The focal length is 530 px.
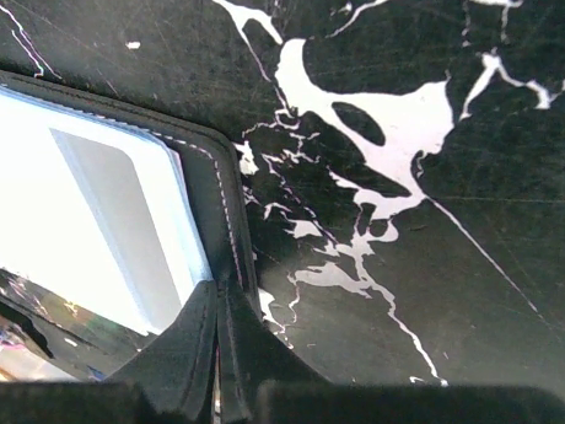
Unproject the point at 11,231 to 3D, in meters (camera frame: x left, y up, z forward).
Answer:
(0.094, -0.007, 0.175)

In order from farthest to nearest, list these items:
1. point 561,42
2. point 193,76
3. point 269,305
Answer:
point 269,305, point 193,76, point 561,42

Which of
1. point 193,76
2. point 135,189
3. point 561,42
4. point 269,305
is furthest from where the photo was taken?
point 269,305

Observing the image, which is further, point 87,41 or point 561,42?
point 87,41

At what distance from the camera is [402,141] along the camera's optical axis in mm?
85

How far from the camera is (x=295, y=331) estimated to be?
0.16 metres

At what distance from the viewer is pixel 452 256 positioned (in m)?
0.10

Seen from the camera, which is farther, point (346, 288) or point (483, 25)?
point (346, 288)

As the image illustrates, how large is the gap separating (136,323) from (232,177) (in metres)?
0.09

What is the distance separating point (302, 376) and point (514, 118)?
0.05 m

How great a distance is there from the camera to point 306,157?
0.10 meters

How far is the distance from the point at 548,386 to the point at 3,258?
0.619ft

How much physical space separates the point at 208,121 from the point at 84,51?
0.094 ft

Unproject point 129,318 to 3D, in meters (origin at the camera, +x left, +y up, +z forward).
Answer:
(0.053, -0.037, 0.179)

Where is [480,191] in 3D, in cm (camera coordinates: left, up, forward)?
(-3.0, 0.3, 8.5)

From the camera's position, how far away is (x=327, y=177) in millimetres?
99

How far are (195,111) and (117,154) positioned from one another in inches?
0.88

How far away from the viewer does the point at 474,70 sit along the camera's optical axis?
71 mm

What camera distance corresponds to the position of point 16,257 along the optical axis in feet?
0.63

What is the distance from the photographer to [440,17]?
67 mm

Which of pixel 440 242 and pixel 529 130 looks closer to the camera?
pixel 529 130

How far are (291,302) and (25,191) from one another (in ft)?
0.27

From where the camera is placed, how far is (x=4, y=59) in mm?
117
